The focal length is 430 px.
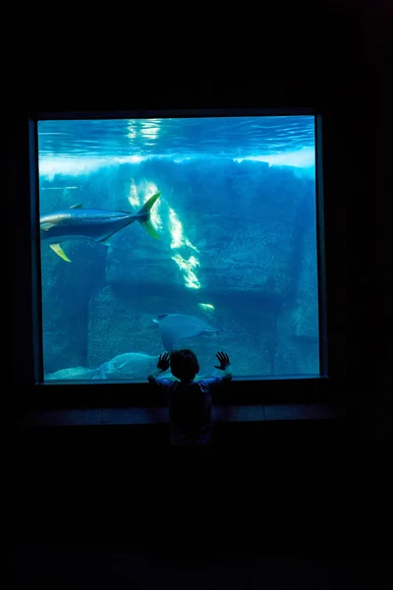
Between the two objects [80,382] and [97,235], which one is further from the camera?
[97,235]

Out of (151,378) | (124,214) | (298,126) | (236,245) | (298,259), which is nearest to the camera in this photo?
(151,378)

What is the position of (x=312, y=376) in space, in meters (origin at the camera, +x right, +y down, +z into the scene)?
(0.93, 0.65, 3.42)

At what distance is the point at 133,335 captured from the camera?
42.5ft

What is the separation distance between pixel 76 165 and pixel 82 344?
6087 mm

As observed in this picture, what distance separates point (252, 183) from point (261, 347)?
272 inches

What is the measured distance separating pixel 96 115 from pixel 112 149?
32.9 ft

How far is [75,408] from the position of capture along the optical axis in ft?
11.0

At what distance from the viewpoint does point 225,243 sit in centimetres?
1392

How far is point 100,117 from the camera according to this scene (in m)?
3.47

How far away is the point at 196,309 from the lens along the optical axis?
14055 mm

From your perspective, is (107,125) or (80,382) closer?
(80,382)

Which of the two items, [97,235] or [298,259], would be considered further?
[298,259]

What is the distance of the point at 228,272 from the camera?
562 inches

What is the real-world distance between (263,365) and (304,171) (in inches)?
298

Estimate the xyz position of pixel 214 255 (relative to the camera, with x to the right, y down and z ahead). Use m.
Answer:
(0.60, -1.30, 14.02)

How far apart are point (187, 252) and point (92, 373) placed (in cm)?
675

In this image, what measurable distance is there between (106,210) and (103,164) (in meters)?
10.8

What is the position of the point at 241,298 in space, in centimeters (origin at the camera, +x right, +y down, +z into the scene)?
(156, 12, 1496)

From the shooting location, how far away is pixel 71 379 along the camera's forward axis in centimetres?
354

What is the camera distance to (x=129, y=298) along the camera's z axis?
14.0 meters

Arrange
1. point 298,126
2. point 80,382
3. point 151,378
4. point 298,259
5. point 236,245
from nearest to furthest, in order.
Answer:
point 151,378
point 80,382
point 298,126
point 236,245
point 298,259

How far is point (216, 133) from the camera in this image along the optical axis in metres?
11.9
